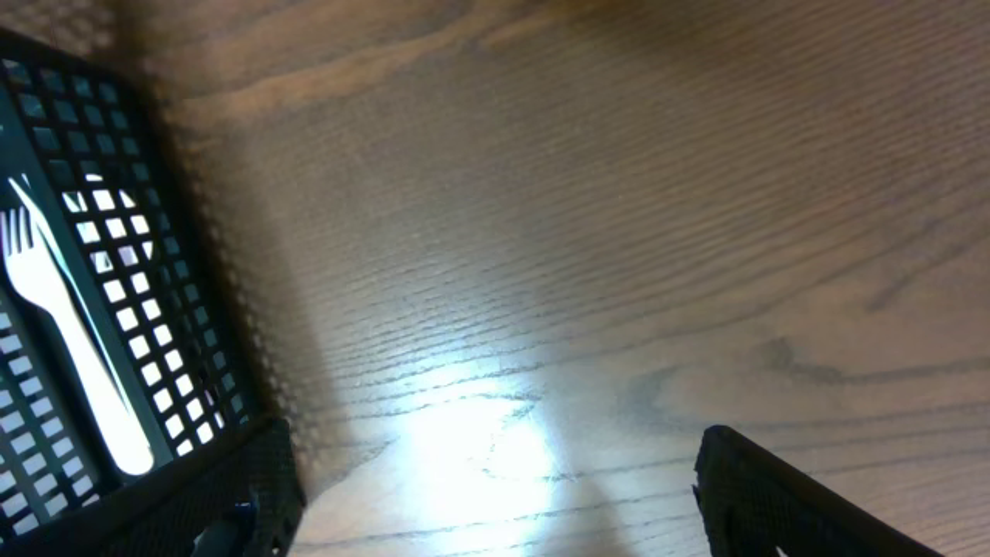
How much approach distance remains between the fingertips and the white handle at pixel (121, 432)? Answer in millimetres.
146
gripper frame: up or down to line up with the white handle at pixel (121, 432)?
down
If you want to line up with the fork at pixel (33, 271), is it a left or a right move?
left
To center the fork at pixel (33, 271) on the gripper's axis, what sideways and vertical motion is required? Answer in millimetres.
left by 241 and down by 35
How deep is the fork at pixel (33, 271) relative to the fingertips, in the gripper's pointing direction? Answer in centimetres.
16.5
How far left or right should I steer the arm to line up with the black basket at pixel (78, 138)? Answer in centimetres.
left by 16.8
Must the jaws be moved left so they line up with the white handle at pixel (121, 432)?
yes
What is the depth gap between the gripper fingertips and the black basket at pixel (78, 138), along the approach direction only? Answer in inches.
5.2
